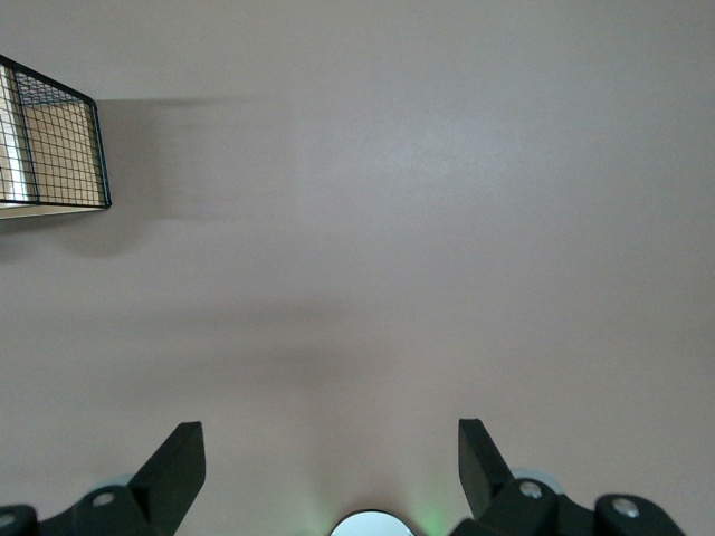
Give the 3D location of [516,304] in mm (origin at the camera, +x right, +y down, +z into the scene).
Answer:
(239, 53, 660)

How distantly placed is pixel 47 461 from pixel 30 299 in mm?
267

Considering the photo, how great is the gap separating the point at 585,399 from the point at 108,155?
81.9cm

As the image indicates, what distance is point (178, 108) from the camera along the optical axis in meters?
0.624

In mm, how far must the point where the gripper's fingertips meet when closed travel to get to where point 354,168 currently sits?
515

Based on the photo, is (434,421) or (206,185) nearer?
(206,185)

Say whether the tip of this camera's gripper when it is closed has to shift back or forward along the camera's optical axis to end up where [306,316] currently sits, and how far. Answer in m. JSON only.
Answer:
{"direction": "forward", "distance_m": 0.499}

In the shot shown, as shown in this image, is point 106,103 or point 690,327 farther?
point 690,327

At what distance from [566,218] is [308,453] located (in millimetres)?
542

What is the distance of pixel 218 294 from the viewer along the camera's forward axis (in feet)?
2.160

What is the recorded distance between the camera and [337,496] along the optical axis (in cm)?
70.0

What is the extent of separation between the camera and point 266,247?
0.650 metres

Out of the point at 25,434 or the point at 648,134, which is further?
the point at 25,434

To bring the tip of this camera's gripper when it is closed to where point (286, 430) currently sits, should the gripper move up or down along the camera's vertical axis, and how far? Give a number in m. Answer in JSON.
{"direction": "down", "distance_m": 0.196}

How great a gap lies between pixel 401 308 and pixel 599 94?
16.73 inches

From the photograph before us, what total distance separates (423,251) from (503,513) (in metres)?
0.564

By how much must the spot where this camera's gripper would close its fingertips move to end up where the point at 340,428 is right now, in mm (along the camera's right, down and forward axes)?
(-21, 192, 522)

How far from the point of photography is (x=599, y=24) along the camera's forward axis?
608mm

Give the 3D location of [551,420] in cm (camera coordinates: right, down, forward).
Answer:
(30.4, 24.0, 68.3)

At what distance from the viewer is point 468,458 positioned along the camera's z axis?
0.137 metres

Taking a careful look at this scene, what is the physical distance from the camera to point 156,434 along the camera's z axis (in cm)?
68.7

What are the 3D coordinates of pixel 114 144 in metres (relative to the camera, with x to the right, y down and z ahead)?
(-0.362, -0.185, 0.631)

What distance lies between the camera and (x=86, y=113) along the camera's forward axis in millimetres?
609

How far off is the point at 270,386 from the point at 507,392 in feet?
1.221

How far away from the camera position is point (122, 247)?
650 mm
